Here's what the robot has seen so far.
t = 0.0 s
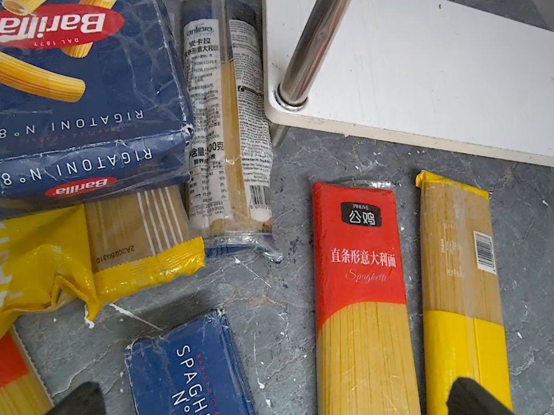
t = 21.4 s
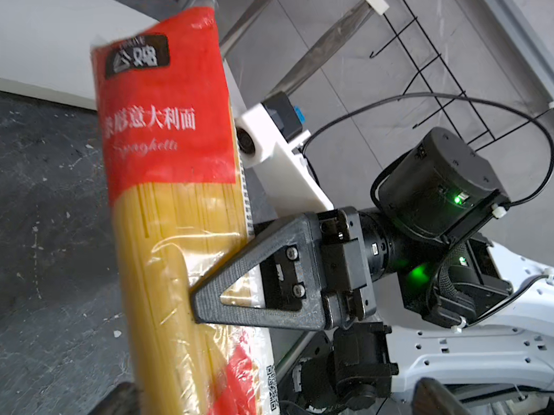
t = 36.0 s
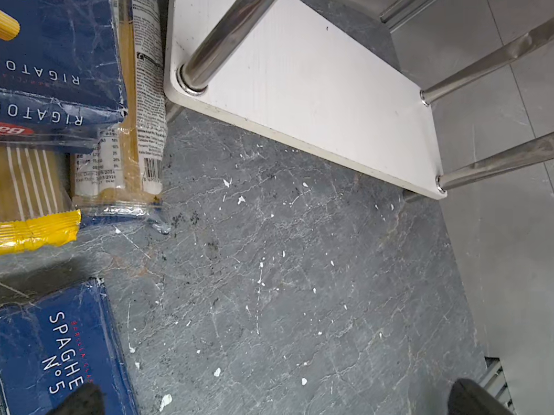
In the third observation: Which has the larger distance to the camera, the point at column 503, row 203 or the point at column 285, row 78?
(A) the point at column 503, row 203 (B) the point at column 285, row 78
(A) the point at column 503, row 203
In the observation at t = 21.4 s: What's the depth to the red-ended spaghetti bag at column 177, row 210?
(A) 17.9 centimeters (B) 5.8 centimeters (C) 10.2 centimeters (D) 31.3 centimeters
(A) 17.9 centimeters
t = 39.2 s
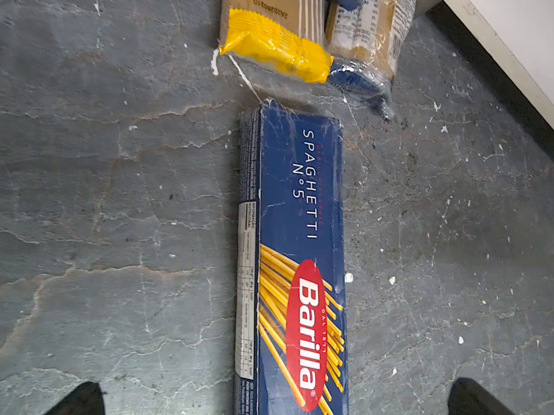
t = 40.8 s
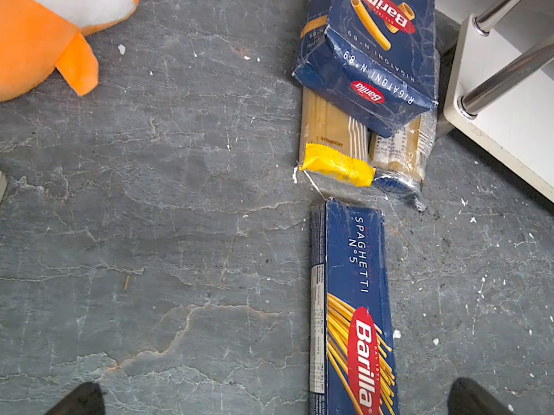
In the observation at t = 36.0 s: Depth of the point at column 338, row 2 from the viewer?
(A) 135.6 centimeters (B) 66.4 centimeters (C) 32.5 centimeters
(B) 66.4 centimeters
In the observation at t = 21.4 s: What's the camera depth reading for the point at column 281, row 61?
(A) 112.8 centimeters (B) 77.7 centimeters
(B) 77.7 centimeters
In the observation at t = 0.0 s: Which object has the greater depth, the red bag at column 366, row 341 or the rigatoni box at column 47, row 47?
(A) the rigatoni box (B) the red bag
(B) the red bag
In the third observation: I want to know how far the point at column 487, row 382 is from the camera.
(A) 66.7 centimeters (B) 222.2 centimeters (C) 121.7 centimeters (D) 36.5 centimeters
(A) 66.7 centimeters
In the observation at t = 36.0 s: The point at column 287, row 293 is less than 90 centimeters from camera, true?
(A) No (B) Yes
(B) Yes
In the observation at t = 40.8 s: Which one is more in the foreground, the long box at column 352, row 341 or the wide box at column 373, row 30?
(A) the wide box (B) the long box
(B) the long box
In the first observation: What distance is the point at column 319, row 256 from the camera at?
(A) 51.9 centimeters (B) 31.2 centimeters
(B) 31.2 centimeters
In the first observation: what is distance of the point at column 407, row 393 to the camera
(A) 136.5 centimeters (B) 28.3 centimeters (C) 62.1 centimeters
(B) 28.3 centimeters
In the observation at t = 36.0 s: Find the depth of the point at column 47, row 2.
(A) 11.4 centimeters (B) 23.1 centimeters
(B) 23.1 centimeters
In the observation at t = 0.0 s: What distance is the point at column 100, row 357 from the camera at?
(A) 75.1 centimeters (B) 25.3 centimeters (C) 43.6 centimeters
(B) 25.3 centimeters
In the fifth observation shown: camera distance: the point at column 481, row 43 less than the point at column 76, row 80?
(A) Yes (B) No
(B) No
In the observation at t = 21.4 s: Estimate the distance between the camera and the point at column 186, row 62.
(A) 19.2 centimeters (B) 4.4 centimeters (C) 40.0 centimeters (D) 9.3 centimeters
(A) 19.2 centimeters
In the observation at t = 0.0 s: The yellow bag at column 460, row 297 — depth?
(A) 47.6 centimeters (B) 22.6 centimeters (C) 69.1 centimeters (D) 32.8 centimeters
(D) 32.8 centimeters
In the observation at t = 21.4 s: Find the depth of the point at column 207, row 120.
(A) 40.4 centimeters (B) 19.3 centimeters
(B) 19.3 centimeters
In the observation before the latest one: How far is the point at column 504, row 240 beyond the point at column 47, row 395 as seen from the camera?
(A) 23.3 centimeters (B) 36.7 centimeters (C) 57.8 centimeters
(A) 23.3 centimeters
